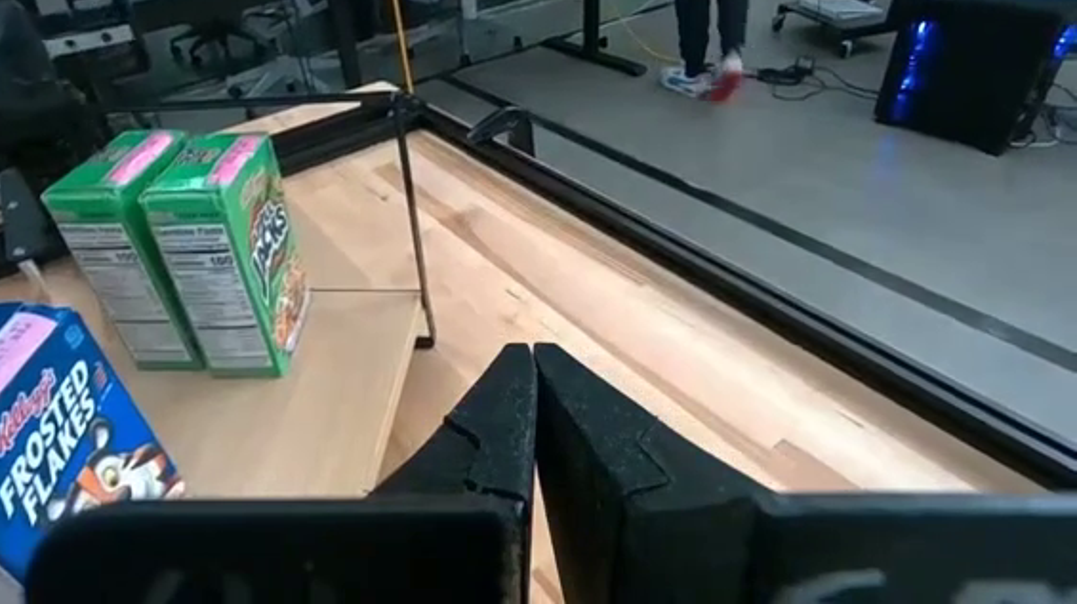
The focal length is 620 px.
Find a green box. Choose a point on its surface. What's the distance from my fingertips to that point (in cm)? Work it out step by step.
Where the fingertips would meet: at (539, 367), depth: about 10.9 cm
Green box: at (92, 202), depth: about 30.3 cm
Forward = object depth - fingertip depth = 30.3 - 10.9 = 19.4 cm
Right of the fingertips: about -20.0 cm
Down from the fingertips: about -4.7 cm
Total distance = sqrt(forward^2 + right^2 + down^2) = sqrt(19.4^2 + (-20.0)^2 + (-4.7)^2) = 28.3 cm
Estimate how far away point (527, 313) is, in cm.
45.5
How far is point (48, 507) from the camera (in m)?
0.20
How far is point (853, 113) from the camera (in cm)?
253.5
